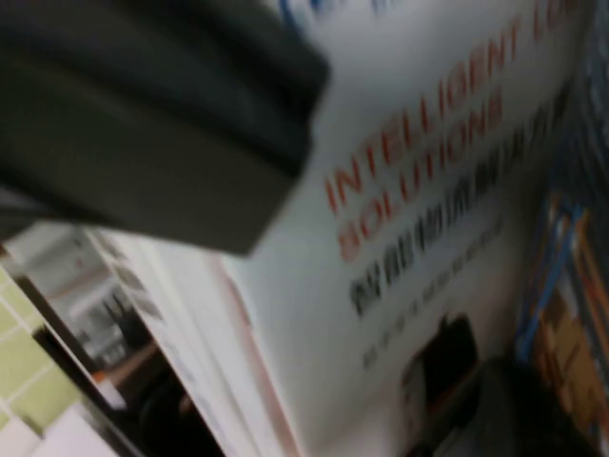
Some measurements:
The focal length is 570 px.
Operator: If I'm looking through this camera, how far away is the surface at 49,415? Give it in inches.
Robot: 13.8 in
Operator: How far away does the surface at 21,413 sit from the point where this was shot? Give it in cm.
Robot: 35.4 cm
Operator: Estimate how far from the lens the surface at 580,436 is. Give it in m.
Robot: 0.085 m
